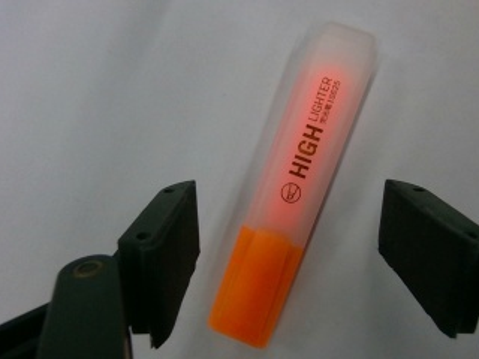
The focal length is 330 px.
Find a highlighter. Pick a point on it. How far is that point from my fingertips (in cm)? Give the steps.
Where the fingertips would meet: pixel (290, 201), depth ≈ 11.4 cm
Highlighter: pixel (330, 83), depth ≈ 11.6 cm
Ahead = object depth - fingertip depth = 11.6 - 11.4 = 0.2 cm
Right of the fingertips ≈ 1.4 cm
Down from the fingertips ≈ -4.2 cm
Total distance = √(ahead² + right² + down²) = √(0.2² + 1.4² + (-4.2)²) = 4.4 cm
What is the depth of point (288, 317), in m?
0.127
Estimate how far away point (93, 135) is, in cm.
13.7
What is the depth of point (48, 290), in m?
0.136
